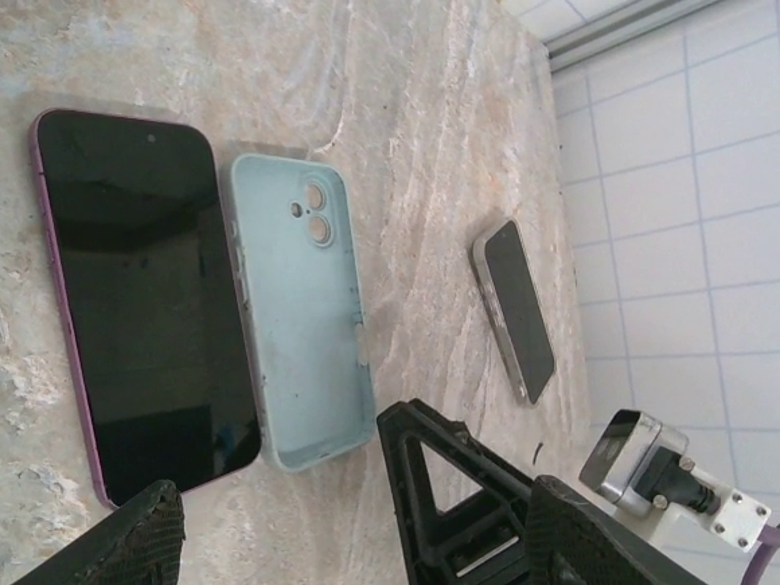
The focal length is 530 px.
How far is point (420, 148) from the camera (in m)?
0.368
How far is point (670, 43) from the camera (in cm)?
56.0
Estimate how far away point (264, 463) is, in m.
0.243
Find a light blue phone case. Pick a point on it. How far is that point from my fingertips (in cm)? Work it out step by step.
Where the fingertips would meet: pixel (355, 506), depth: about 9.6 cm
Light blue phone case: pixel (303, 330), depth: about 26.8 cm
Forward = object depth - fingertip depth = 26.8 - 9.6 = 17.2 cm
Right of the fingertips: about -2.4 cm
Down from the fingertips: about -3.0 cm
Straight-line distance = sqrt(forward^2 + right^2 + down^2) = sqrt(17.2^2 + (-2.4)^2 + (-3.0)^2) = 17.6 cm
